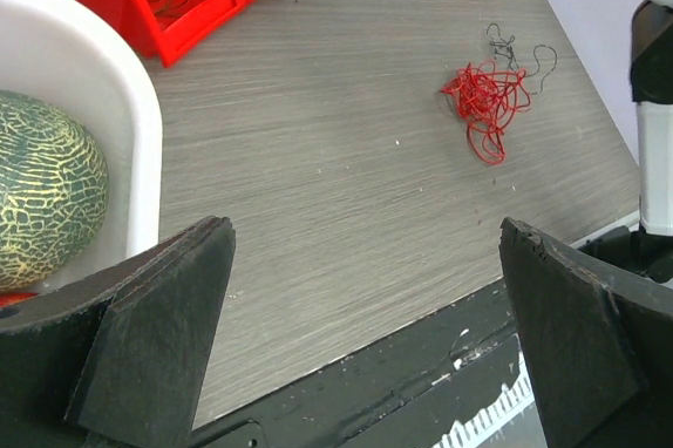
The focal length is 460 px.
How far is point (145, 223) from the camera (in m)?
0.236
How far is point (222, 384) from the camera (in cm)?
34.8
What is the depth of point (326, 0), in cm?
57.6
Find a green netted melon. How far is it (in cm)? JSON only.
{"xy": [53, 165], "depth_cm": 24.8}
